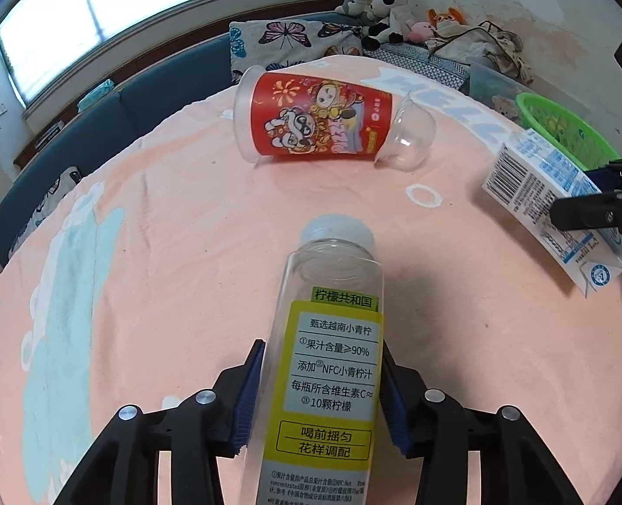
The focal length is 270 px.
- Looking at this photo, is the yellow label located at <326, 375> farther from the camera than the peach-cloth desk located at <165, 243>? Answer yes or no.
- no
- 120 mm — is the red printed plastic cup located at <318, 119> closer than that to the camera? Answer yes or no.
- no
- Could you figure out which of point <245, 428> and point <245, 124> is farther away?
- point <245, 124>
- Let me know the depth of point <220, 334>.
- 149 mm
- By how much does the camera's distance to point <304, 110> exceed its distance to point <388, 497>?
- 91 mm
